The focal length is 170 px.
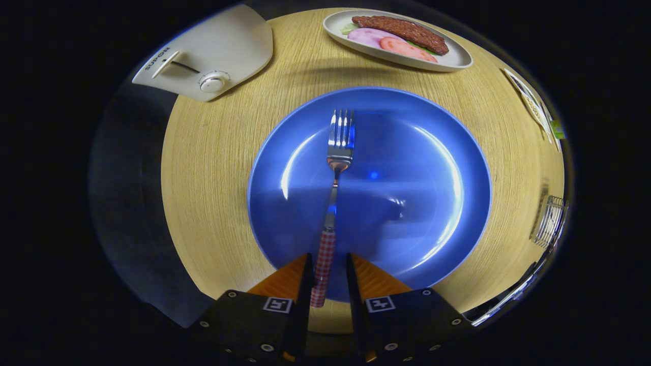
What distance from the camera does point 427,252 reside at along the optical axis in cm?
13.0

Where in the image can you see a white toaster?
[213, 51]

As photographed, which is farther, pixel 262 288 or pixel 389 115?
pixel 389 115

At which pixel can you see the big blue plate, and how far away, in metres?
[407, 152], 0.126 metres

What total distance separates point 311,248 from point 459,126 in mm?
177

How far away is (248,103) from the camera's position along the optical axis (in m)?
0.15

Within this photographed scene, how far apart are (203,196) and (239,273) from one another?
134 millimetres

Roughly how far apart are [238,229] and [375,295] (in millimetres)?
168

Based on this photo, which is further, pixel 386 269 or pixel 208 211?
pixel 208 211

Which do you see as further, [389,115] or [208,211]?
[208,211]

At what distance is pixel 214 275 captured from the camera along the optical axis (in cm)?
20.0

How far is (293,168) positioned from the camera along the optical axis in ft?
0.47

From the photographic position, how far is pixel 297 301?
0.07 metres

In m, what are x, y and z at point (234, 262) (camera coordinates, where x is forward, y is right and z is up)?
(0.184, -0.133, -0.117)

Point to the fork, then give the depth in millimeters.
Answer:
[335,188], 136 millimeters

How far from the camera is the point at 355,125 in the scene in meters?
0.13

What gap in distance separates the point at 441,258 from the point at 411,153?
0.390 ft

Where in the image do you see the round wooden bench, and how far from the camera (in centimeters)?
(213,168), 17.0 centimeters

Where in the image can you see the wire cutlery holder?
[550,221]

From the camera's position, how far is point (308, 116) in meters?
0.12

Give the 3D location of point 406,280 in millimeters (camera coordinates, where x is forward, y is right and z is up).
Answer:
(129, 75, -103)

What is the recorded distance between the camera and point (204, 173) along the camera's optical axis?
174 mm
